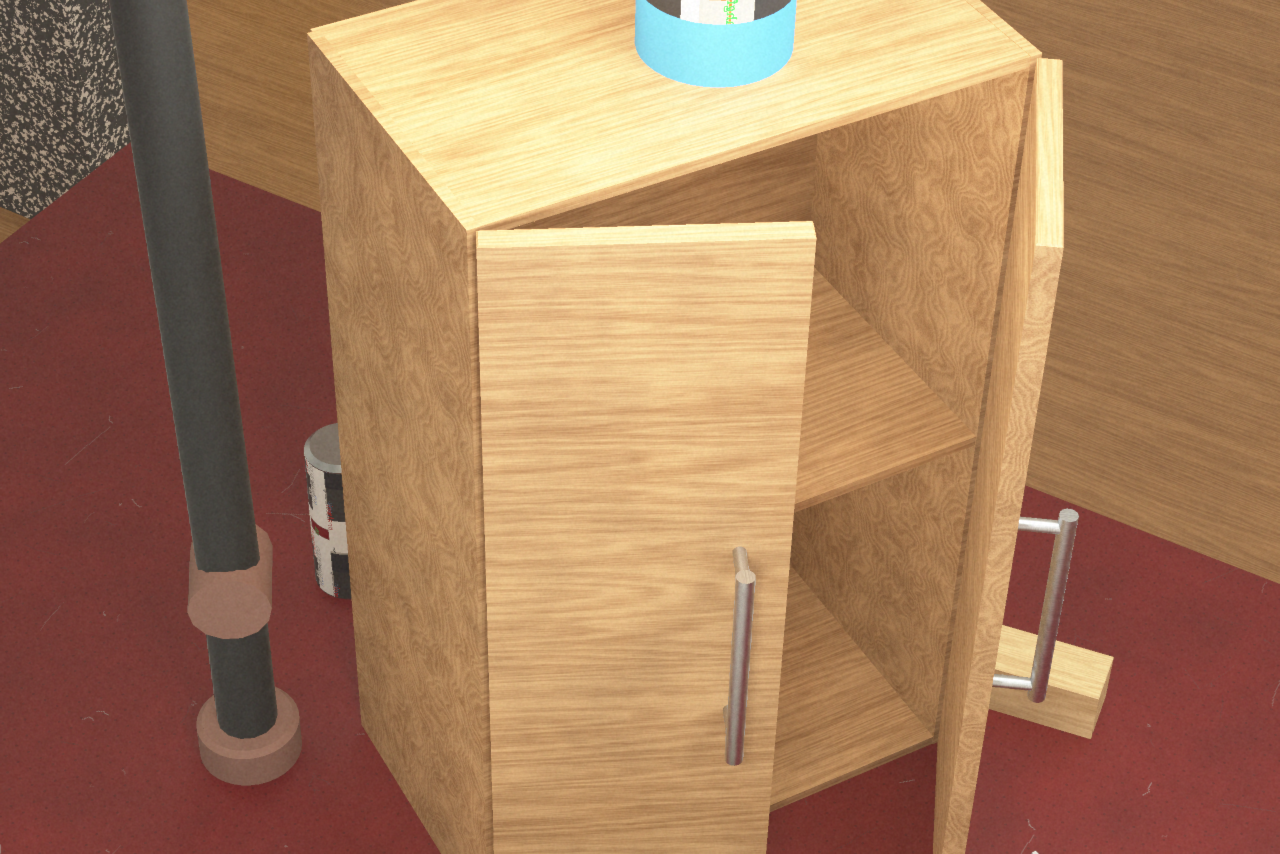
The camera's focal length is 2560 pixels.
Q1. the camera and the block at column 1066, row 687 less than 0.7m apart?
A1. no

Q2. I'd like the distance from the camera to the spot at column 198, row 596. Answer in a sentence.
A2. In this image, the depth of the spot at column 198, row 596 is roughly 1.6m.

Q3. Find the depth of the spot at column 10, row 232. Answer in a sentence.
A3. From where the picture was taken, the spot at column 10, row 232 is about 3.5m away.

